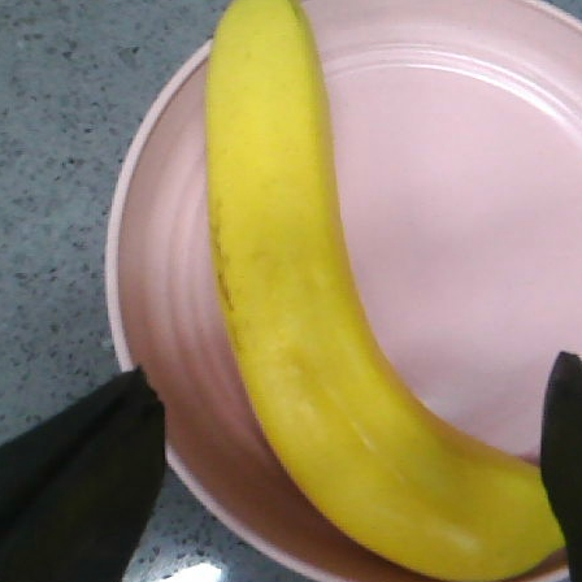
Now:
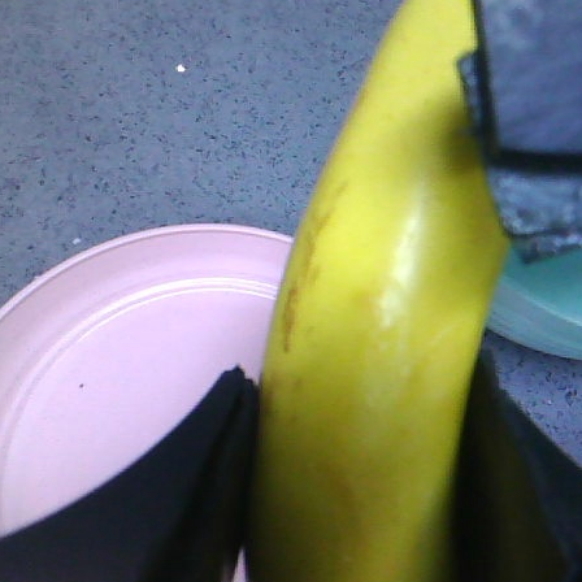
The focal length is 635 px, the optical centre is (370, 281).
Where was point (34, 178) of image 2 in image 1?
out of view
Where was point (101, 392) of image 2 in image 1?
[365, 211]
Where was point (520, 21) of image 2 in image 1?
out of view
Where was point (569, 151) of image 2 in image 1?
moved
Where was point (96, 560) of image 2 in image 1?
on the gripper
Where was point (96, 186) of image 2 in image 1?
out of view
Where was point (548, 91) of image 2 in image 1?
out of view
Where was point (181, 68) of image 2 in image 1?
out of view
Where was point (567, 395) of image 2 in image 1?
out of view
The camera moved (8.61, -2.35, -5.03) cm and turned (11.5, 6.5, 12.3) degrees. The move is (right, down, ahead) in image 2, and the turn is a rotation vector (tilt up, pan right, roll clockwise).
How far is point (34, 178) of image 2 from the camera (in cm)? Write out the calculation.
Same point in image 1: out of view, so can't triangulate
Depth by eye ≈ 31.5 cm
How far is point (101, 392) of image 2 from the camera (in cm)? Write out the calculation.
Same point in image 1: (365, 211)
Lens distortion: small
With the camera's turn undone = (365, 211) rotated by (-11.5, -6.5, -12.3) degrees = (292, 348)
Disparity in x = 292 - 101 = 191 px
Pixels from centre = 292 - 370 = -78 px
Depth = (focal length · move right - pixels from centre · move ahead) / disparity = (635 · 8.61 - (-78) · (-5.03)) / 191 = (5467.35 - 392.34) / 191 = 5075.01 / 191 = 26.6 cm
